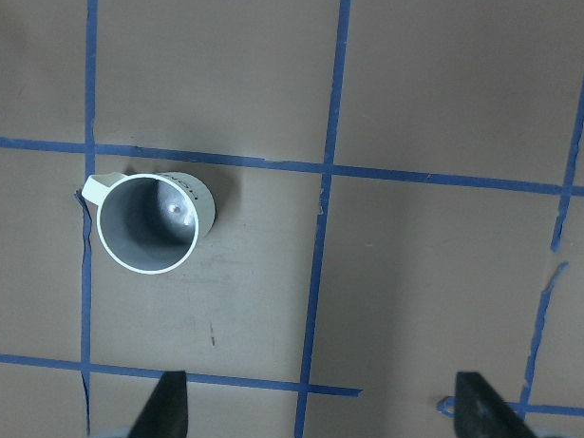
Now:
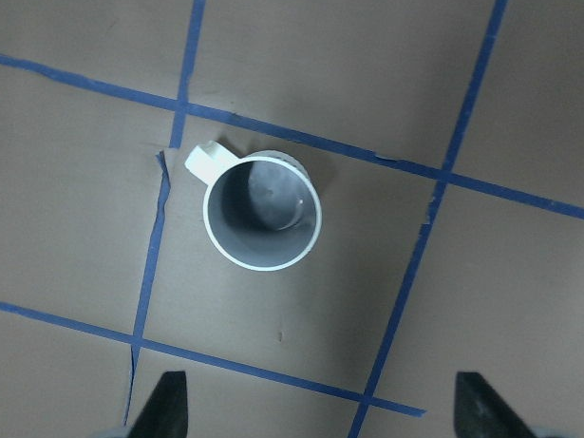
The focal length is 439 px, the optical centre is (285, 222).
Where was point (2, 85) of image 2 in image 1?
out of view
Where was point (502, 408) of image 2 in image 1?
on the gripper
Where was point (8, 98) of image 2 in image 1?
out of view
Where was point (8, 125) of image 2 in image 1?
out of view
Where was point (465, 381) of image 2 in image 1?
on the gripper
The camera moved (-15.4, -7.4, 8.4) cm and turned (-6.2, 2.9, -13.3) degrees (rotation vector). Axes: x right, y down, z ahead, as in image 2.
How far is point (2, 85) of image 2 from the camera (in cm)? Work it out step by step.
Match in image 1: out of view, so can't triangulate
Estimated depth ≈ 34.3 cm
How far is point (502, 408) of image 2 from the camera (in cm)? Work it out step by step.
Match in image 1: it moves with the camera, so can't triangulate
Estimated depth ≈ 12.0 cm
